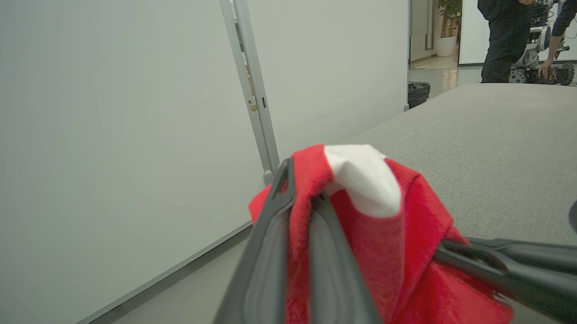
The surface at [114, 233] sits five hundred ninety-nine millimetres from the camera.
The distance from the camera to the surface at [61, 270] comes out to five hundred forty-three millimetres.
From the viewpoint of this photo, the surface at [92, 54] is four hundred eighty-two millimetres away.
